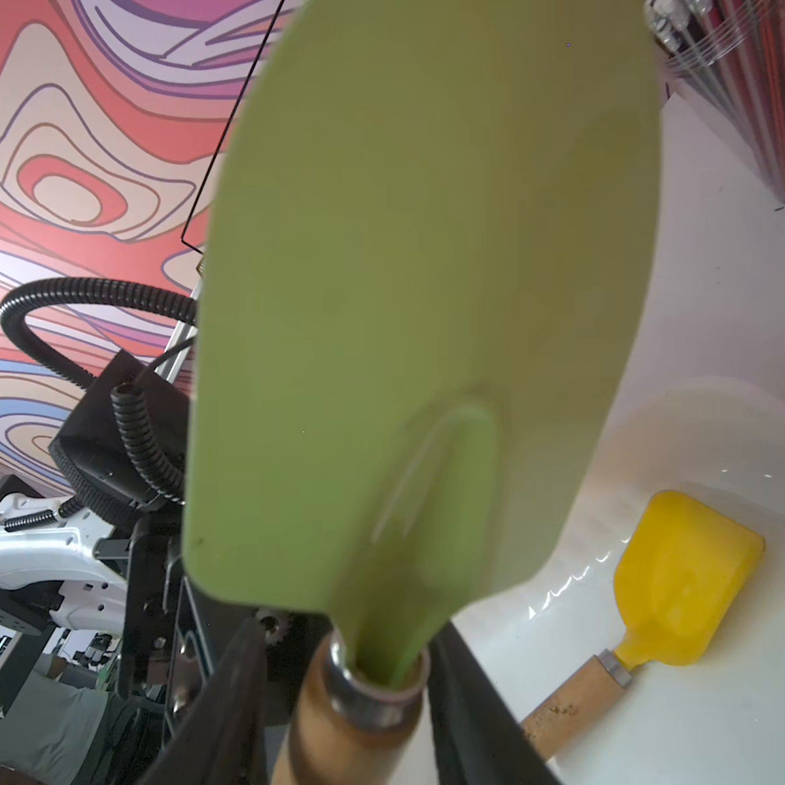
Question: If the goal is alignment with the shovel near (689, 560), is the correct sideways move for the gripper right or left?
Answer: right

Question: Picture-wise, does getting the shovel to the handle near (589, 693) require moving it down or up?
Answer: down

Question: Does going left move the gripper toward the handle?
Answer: no

